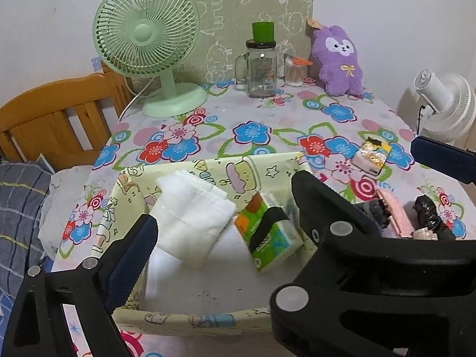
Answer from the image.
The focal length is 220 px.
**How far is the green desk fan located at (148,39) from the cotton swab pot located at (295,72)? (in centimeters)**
39.4 centimeters

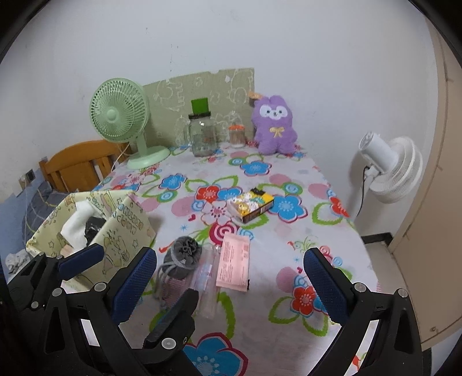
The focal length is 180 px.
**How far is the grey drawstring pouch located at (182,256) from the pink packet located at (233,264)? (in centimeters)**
6.8 centimeters

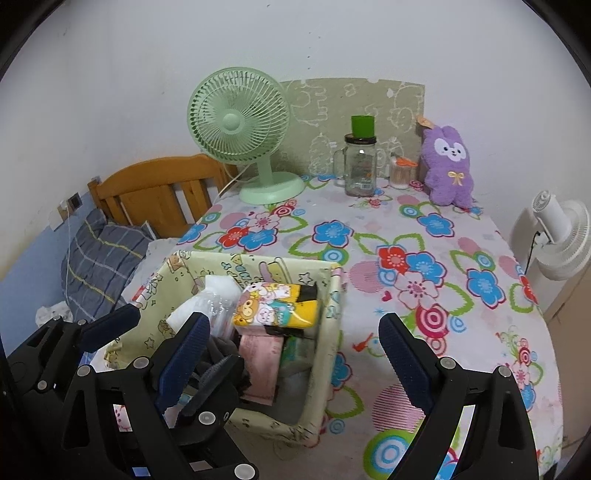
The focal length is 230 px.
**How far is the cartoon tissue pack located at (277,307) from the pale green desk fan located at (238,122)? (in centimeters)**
35.3 centimeters

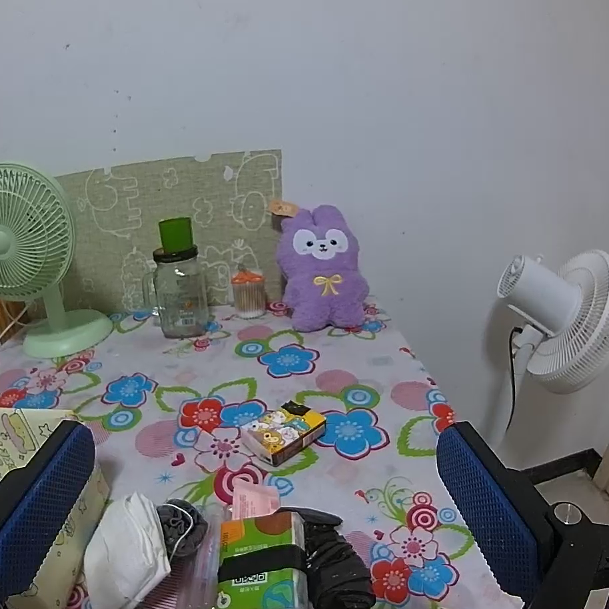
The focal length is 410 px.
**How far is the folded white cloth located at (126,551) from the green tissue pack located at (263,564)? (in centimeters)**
8.7 centimeters

